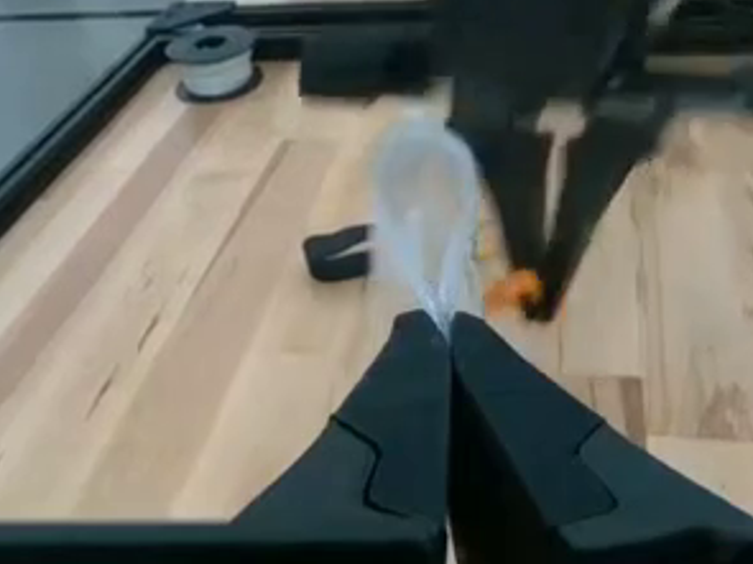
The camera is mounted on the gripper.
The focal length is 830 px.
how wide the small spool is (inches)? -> 2.1
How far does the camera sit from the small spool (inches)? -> 24.1
